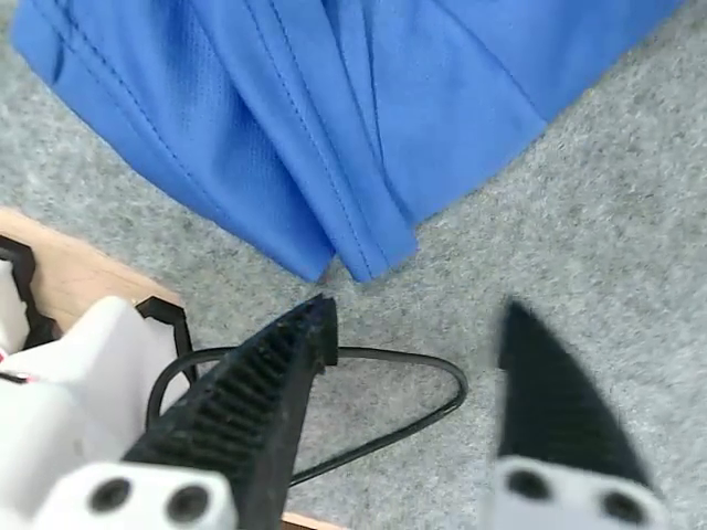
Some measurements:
camera-to-point at x=529, y=345 distance (inches):
4.3
distance between the point at x=351, y=117 and the point at x=684, y=140 (inches):
4.7
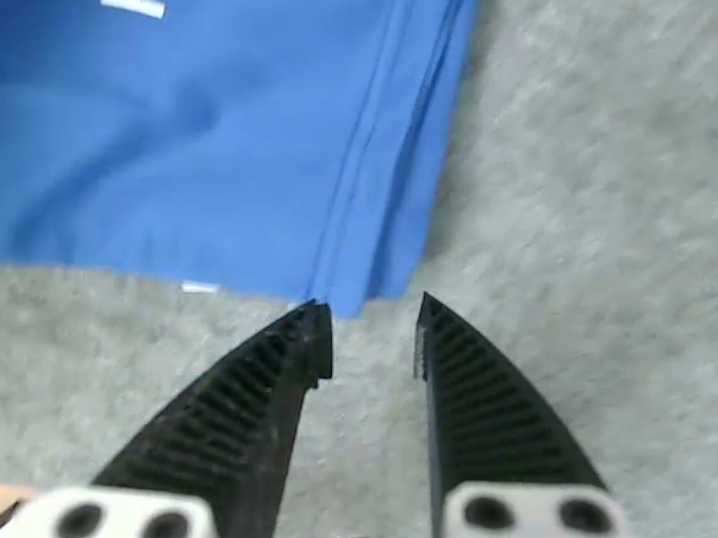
camera-to-point at x=17, y=498 distance (inches):
10.5
distance between the point at x=208, y=136 and the point at x=716, y=226 (inches):
7.4
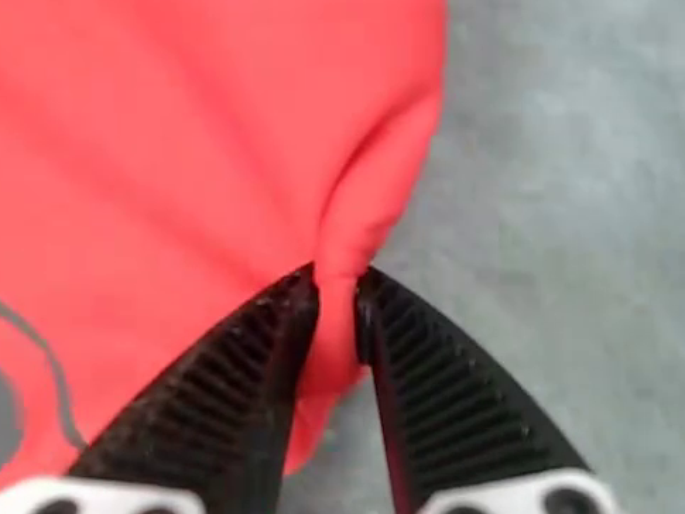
camera-to-point at x=212, y=3 distance (inches):
5.9
distance between the point at x=212, y=3 and the point at x=660, y=130 (inches):
4.8
